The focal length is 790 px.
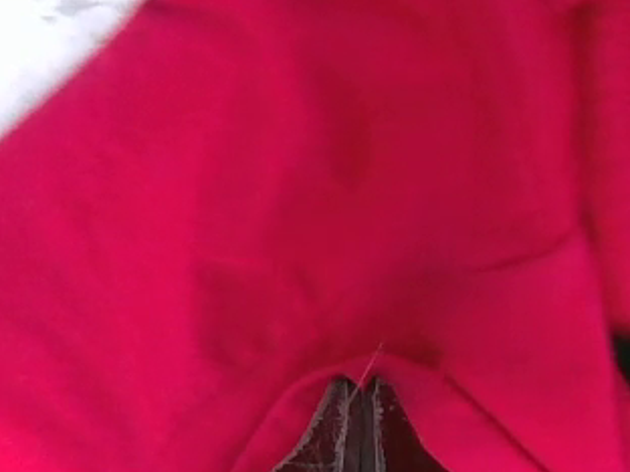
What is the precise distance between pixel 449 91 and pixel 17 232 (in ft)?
0.30

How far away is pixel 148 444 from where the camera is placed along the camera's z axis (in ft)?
0.58

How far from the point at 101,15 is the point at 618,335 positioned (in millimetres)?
116

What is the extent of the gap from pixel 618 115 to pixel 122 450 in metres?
0.13

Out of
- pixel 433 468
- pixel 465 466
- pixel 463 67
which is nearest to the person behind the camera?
pixel 433 468

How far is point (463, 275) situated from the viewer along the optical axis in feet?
0.49

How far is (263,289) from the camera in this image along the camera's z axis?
160 millimetres

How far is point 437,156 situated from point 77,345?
88 millimetres

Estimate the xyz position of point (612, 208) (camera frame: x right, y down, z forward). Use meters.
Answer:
(0.054, -0.005, 0.139)

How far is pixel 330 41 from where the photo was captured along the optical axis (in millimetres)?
143

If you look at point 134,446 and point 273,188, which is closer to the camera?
point 273,188

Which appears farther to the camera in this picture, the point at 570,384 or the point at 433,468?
the point at 570,384

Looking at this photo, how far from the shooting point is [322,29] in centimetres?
14.3

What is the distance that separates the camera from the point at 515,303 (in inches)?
5.75

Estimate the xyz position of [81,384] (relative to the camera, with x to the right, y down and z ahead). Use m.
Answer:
(-0.051, 0.033, 0.176)

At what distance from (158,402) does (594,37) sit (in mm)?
115

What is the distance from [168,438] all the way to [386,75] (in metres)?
0.09

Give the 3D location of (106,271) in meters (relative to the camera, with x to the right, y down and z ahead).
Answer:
(-0.043, 0.008, 0.167)

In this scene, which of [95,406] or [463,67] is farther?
[95,406]

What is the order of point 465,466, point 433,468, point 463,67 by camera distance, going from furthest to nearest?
1. point 465,466
2. point 463,67
3. point 433,468

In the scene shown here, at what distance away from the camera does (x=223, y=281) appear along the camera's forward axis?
161 mm

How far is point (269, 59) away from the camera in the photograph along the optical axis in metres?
0.14

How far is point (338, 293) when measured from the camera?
0.515 feet
